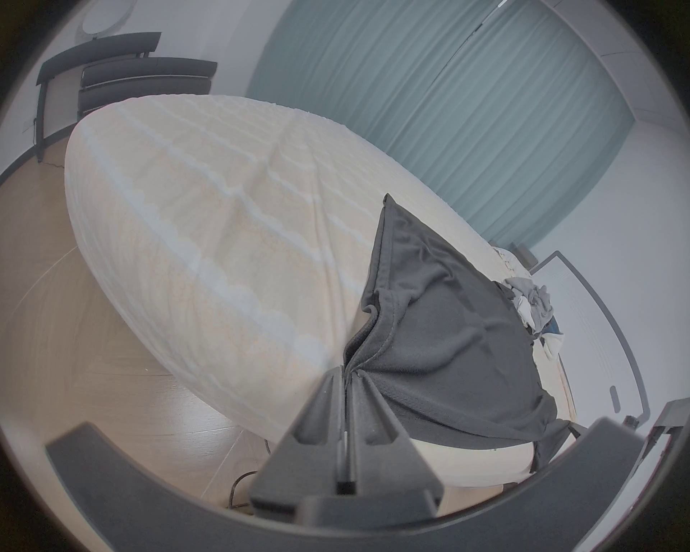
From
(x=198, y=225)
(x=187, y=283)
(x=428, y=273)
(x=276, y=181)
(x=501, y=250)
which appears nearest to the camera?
(x=187, y=283)

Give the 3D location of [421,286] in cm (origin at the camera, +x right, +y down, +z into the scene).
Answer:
(8.8, 1.2, 20.6)

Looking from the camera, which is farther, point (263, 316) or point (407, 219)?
point (407, 219)

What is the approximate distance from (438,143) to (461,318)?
165.2 cm

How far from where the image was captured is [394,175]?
26.06 inches

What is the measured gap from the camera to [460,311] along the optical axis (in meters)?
0.236

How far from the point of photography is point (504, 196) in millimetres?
1260

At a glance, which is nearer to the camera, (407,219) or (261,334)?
(261,334)

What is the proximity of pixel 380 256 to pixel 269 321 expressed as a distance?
5.41 inches

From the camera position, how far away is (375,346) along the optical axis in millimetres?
120

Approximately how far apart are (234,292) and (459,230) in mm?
838

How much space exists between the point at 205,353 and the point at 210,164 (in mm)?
199

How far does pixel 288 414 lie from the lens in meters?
0.104

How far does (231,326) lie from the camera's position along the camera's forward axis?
103 mm

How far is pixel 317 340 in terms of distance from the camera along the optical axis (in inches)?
4.86

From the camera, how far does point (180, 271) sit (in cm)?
10.0

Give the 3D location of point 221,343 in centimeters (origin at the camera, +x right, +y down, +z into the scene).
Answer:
(-7.6, 4.1, 9.9)

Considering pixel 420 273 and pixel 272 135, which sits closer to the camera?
pixel 420 273

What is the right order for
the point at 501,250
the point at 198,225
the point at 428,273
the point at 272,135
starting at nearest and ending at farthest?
the point at 198,225 < the point at 428,273 < the point at 272,135 < the point at 501,250

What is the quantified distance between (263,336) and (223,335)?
1.01 inches

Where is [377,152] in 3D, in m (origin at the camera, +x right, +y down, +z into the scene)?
(0.185, -0.696, 0.921)

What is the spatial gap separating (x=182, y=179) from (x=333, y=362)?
0.702ft

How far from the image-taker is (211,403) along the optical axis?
122mm
